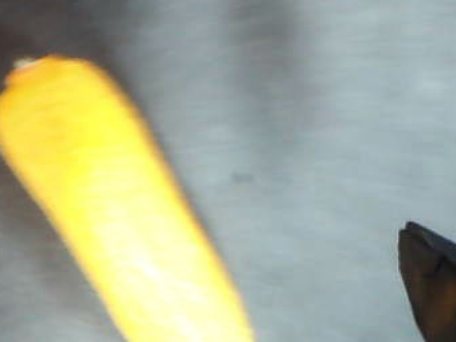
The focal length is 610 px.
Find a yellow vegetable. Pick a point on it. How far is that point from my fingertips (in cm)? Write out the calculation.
Where the fingertips would meet: at (195, 245), depth ≈ 13.3 cm
Yellow vegetable: at (76, 142), depth ≈ 19.1 cm
Forward = object depth − fingertip depth = 19.1 − 13.3 = 5.8 cm
Right of the fingertips ≈ -3.7 cm
Down from the fingertips ≈ -2.1 cm
Total distance = √(forward² + right² + down²) = √(5.8² + (-3.7)² + (-2.1)²) = 7.2 cm
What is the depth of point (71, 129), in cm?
19.1
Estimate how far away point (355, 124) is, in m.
0.263
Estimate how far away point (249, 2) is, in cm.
25.6
